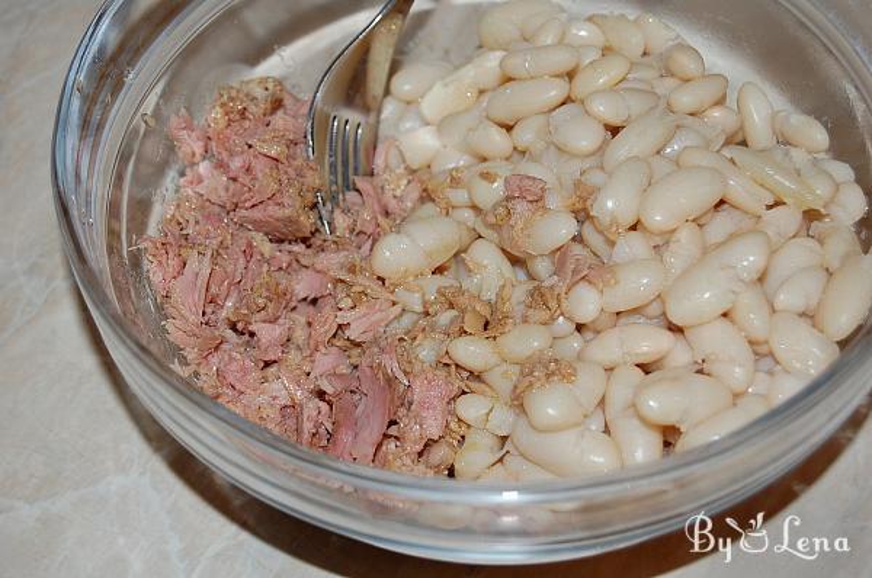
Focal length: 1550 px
width of the cooked white bean at (x=567, y=449) in scene:
0.009 m
length of the cooked white bean at (x=567, y=449):
0.020 m
the cooked white bean at (x=567, y=449) depth value:
0.279 m
